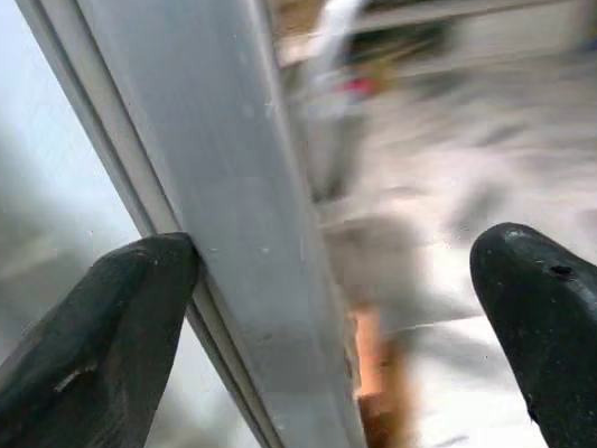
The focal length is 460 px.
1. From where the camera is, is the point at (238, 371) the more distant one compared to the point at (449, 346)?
nope
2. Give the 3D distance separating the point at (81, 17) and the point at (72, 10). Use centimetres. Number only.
0.2
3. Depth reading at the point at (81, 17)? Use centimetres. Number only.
8.3
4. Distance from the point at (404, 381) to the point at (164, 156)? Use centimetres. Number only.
93.1
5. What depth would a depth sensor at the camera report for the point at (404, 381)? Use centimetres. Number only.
92.3
